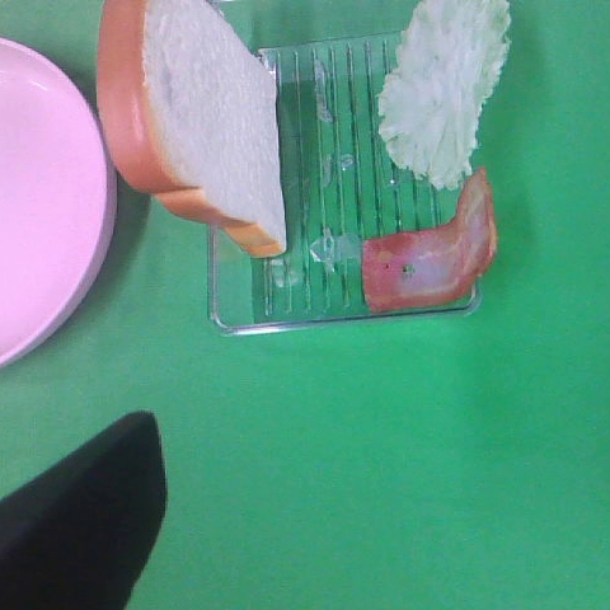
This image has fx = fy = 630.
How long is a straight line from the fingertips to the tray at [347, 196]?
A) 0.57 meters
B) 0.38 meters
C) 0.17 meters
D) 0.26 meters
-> D)
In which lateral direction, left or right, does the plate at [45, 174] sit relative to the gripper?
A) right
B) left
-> B)
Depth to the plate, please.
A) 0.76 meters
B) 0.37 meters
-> B)
